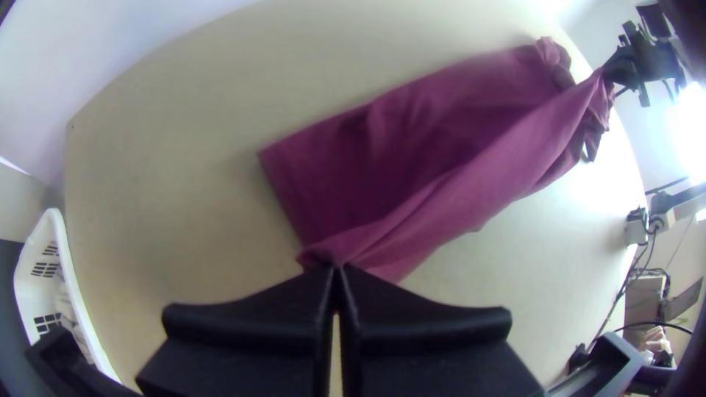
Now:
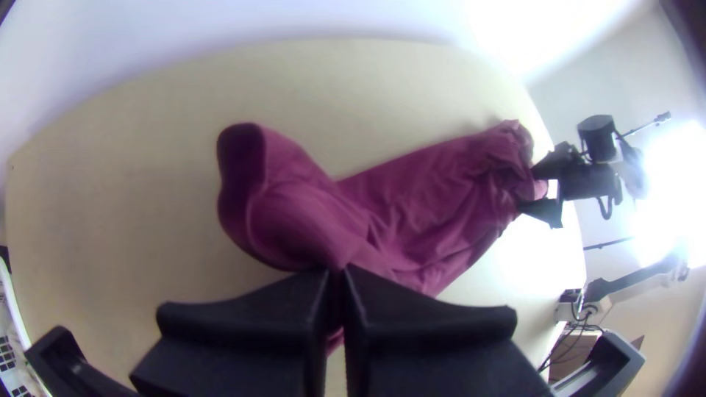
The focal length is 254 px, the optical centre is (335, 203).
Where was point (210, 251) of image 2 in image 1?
[288, 131]
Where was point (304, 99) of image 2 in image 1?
[356, 18]
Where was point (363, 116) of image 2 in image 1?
[410, 28]
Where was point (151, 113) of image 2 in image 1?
[220, 44]
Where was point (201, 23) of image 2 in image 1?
out of view
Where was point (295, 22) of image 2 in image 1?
out of view
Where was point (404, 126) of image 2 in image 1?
[448, 35]
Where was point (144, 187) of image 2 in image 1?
[219, 93]
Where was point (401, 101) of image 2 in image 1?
[440, 18]
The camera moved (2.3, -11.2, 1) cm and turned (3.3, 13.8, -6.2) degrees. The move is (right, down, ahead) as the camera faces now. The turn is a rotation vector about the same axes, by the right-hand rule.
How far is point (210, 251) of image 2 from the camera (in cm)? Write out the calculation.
In image 1: (288, 131)
Lens distortion: too large to triangulate
Depth by eye: about 22.0 cm
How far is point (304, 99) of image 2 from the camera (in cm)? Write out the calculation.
In image 1: (356, 18)
Lens distortion: too large to triangulate
Depth by eye: about 29.1 cm
